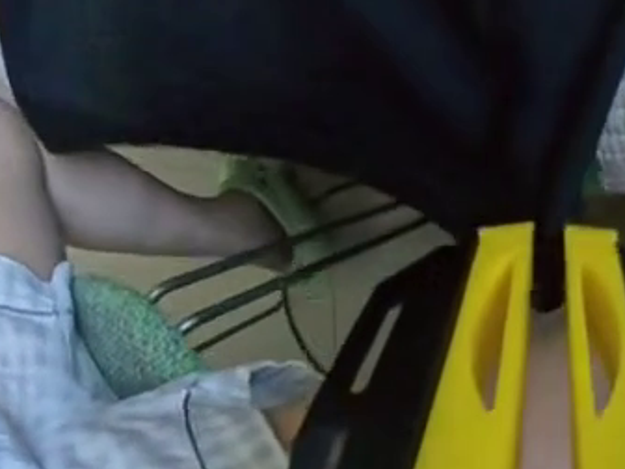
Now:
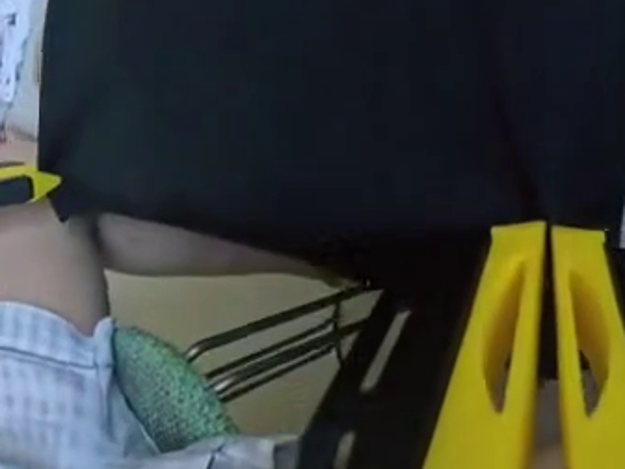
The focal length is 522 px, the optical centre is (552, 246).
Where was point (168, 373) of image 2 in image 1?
[130, 315]
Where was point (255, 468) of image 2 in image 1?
[234, 397]
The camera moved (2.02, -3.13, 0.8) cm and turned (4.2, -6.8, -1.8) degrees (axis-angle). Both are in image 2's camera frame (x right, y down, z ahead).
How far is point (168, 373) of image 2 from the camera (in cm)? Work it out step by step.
Match in image 1: (130, 315)
Lens distortion: too large to triangulate
Depth ~ 30.9 cm
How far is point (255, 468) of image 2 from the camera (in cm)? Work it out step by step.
Match in image 1: (234, 397)
Lens distortion: too large to triangulate
Depth ~ 24.8 cm
